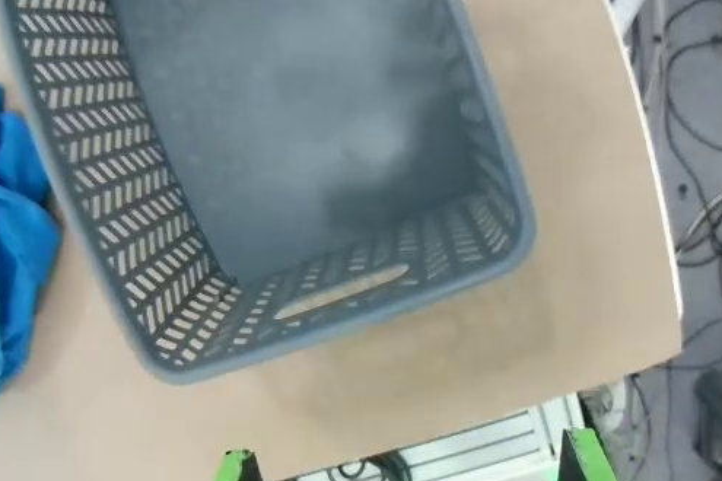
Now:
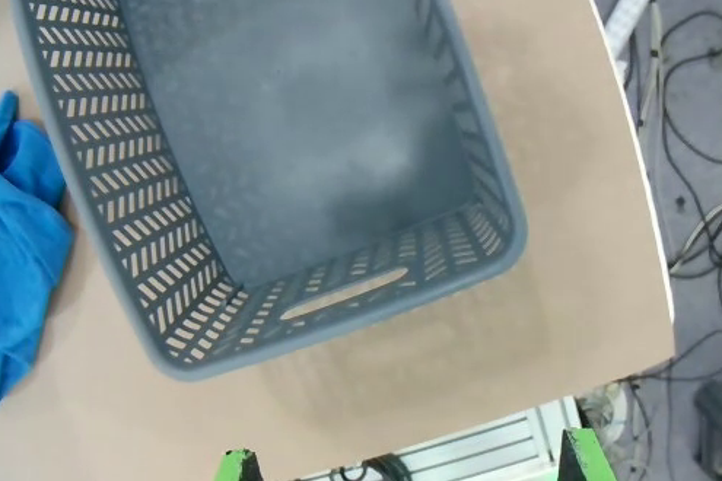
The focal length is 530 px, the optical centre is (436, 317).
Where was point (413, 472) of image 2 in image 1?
[412, 467]
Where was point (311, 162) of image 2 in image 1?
[306, 151]
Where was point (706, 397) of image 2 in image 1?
[706, 385]
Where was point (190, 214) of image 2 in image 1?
[181, 207]
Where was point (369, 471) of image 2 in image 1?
[368, 465]
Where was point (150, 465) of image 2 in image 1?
[145, 463]
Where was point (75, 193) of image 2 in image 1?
[57, 187]
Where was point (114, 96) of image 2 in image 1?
[100, 85]
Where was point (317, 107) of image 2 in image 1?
[312, 93]
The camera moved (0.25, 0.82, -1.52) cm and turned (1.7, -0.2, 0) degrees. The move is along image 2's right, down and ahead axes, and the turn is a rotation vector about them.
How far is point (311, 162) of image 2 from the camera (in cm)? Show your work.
Same point in image 1: (306, 151)
Lens distortion: too large to triangulate
Depth by eye ≈ 35.4 cm
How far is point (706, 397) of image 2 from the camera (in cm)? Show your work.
Same point in image 1: (706, 385)
Lens distortion: too large to triangulate
Depth by eye ≈ 143.5 cm
